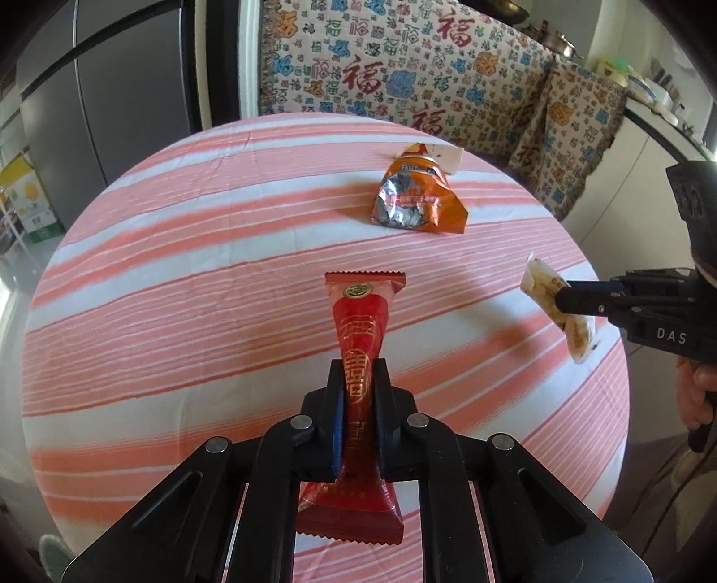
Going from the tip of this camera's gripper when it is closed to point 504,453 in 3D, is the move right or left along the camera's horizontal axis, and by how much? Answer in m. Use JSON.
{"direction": "right", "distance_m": 0.043}

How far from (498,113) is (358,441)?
3.276ft

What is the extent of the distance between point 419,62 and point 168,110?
70.8cm

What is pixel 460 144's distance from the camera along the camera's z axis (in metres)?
0.785

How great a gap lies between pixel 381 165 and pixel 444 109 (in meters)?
0.630

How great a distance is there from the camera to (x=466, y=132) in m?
0.749

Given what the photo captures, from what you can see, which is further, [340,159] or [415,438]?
[340,159]

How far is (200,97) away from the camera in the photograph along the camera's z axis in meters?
0.494

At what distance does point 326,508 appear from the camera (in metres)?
0.070

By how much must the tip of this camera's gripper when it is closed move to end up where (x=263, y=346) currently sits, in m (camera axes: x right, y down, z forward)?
(-0.051, -0.004, 0.012)

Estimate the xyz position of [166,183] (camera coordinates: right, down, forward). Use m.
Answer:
(-0.199, -0.112, 0.219)

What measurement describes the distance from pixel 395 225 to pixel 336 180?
0.266 feet

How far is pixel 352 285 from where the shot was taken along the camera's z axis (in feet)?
0.455

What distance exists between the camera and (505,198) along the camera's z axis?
0.289 meters

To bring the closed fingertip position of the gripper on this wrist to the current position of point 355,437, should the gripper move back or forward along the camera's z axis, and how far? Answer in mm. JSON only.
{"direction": "back", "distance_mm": 44}

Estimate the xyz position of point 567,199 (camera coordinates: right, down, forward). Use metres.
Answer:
(0.683, -0.295, 0.649)

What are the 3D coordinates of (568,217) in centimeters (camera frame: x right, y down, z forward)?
(70.5, -24.3, 67.6)

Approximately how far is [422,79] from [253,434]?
0.863 m

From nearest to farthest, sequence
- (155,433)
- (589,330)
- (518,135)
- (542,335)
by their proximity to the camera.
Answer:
(155,433), (589,330), (542,335), (518,135)

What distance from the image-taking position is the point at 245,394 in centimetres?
12.5

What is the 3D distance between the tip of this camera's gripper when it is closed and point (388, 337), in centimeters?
3.3

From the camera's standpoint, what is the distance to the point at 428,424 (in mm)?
74

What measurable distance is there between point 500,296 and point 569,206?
805 mm

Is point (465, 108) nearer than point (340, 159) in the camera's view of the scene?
No

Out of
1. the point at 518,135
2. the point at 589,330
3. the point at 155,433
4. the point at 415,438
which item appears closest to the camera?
the point at 415,438

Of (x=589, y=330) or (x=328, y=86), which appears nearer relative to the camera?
(x=589, y=330)

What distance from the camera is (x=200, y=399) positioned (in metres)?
0.118
